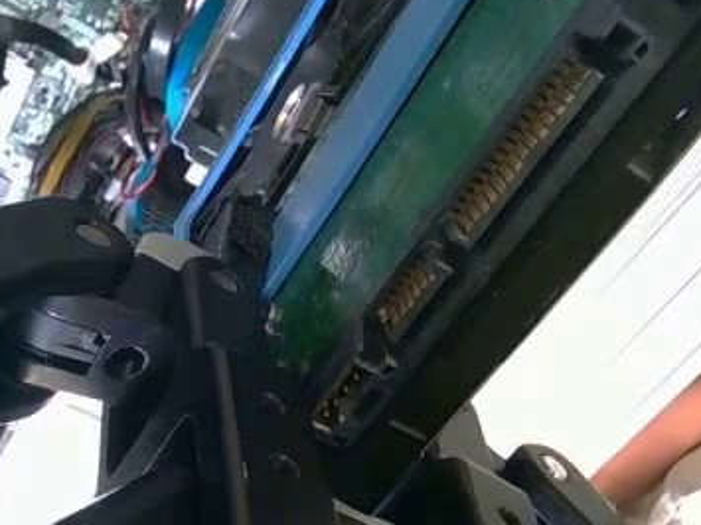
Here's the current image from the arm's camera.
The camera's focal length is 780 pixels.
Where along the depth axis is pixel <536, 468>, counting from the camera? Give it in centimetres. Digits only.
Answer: 11.5
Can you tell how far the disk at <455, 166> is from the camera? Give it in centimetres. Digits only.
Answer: 10.3
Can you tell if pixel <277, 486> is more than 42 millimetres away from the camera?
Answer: yes
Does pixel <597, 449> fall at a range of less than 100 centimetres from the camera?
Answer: yes
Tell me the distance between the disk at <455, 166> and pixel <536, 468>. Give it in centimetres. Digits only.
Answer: 4.6
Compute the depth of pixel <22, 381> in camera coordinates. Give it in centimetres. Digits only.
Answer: 9.8
